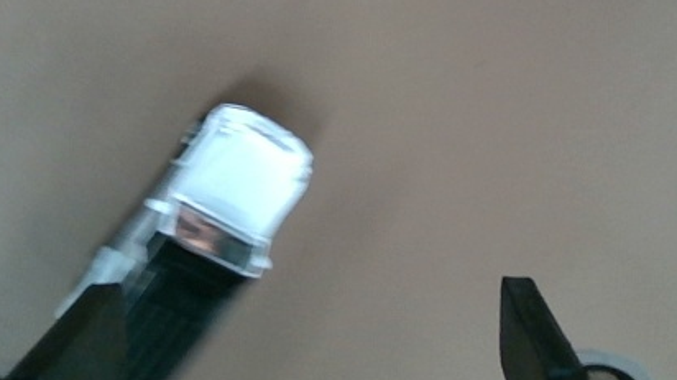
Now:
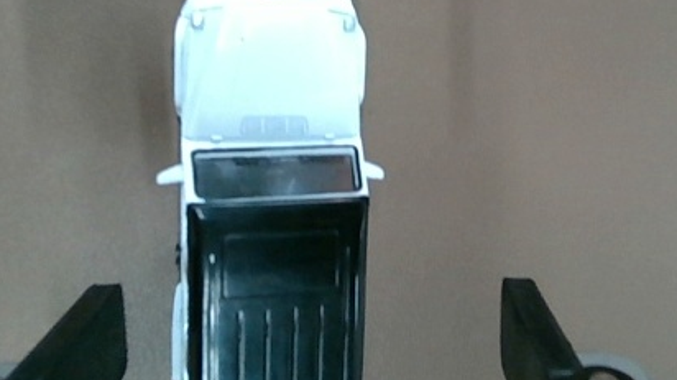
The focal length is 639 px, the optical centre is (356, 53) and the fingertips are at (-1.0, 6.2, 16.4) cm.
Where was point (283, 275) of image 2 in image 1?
[185, 297]
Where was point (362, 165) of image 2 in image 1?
[257, 257]
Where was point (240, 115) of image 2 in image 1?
[215, 195]
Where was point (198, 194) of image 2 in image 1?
[174, 229]
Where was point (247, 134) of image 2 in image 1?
[213, 207]
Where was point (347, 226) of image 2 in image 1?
[231, 287]
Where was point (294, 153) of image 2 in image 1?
[228, 231]
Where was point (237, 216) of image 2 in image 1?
[184, 253]
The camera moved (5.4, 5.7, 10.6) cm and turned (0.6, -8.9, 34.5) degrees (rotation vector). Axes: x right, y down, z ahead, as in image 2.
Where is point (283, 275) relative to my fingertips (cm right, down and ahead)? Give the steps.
Match in image 1: (185, 297)
Lens distortion: small
Without the rotation = (185, 297) rotated by (-0.6, 8.9, -34.5) degrees = (449, 327)
Disparity in x = 449 - 283 = 166 px
Pixels from centre = 449 - 356 = 93 px
Depth = (focal length * move right - pixels from centre * move ahead) / disparity = (639 * 5.4 - 93 * 10.6) / 166 = (3450.6 - 985.8) / 166 = 2464.8 / 166 = 14.8 cm
Right of the camera = (x - centre x) * depth / focal length = (283 - 356) * 14.8 / 639 = -1.7 cm
Down from the camera = (y - centre y) * depth / focal length = (275 - 53) * 14.8 / 639 = 5.1 cm
From the fingertips = (right, down, depth) - fingertips = (-1.7, 5.1, 14.8) - (-1.0, 6.2, 16.4) = (-0.7, -1.1, -1.6) cm
Would closing now pinch that exact spot? maybe
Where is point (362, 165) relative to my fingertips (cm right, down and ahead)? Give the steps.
Match in image 1: (257, 257)
Lens distortion: small
Without the rotation = (257, 257) rotated by (-0.6, 8.9, -34.5) degrees = (486, 256)
Disparity in x = 486 - 362 = 124 px
Pixels from centre = 486 - 356 = 130 px
Depth = (focal length * move right - pixels from centre * move ahead) / disparity = (639 * 5.4 - 130 * 10.6) / 124 = (3450.6 - 1378) / 124 = 2072.6 / 124 = 16.7 cm
Right of the camera = (x - centre x) * depth / focal length = (362 - 356) * 16.7 / 639 = 0.2 cm
Down from the camera = (y - centre y) * depth / focal length = (165 - 53) * 16.7 / 639 = 2.9 cm
From the fingertips = (right, down, depth) - fingertips = (0.2, 2.9, 16.7) - (-1.0, 6.2, 16.4) = (1.2, -3.3, 0.3) cm
Would closing now pinch that exact spot? no
